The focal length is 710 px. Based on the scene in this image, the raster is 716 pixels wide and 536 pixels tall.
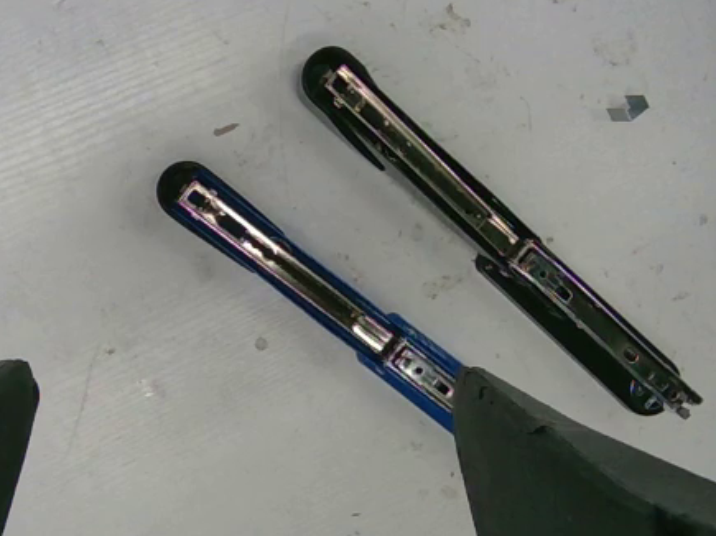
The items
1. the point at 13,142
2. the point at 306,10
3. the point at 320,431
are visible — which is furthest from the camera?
the point at 320,431

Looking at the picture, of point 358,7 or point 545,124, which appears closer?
point 358,7

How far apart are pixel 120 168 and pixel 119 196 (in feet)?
0.044

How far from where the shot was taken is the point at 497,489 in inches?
4.87

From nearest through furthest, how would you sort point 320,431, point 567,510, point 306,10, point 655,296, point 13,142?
1. point 567,510
2. point 13,142
3. point 306,10
4. point 320,431
5. point 655,296

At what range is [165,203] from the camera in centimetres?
31.6

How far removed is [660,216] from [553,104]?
93mm

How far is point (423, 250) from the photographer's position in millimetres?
384

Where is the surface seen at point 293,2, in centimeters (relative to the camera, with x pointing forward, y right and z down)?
(34.1, -3.1, -12.6)

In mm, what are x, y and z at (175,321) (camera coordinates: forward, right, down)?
(352, -93, 27)

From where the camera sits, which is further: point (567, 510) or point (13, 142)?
point (13, 142)

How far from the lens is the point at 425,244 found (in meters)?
0.384

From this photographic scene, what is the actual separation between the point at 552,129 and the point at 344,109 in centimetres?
12.3

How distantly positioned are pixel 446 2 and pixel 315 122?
88 millimetres

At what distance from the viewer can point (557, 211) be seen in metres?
0.402

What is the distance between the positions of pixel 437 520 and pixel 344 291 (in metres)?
0.160

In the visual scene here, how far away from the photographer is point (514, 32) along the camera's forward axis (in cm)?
37.6

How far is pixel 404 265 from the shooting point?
38.2 cm

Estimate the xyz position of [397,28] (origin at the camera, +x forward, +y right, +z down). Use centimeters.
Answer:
(35.8, 1.8, -11.7)

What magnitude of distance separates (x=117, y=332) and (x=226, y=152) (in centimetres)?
10.5

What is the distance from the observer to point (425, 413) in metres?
0.401

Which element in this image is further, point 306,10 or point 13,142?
point 306,10

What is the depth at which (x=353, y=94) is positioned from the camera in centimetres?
32.9
